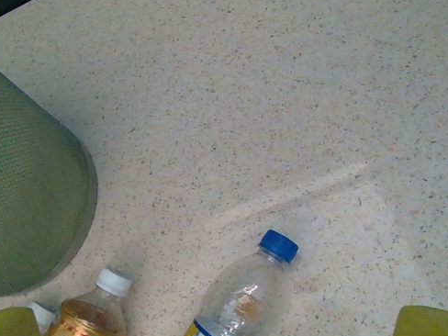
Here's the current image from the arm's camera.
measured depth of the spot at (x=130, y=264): 36 centimetres
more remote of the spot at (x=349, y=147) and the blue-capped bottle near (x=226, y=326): the spot at (x=349, y=147)
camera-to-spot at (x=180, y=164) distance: 38 centimetres
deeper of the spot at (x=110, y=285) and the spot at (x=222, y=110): the spot at (x=222, y=110)
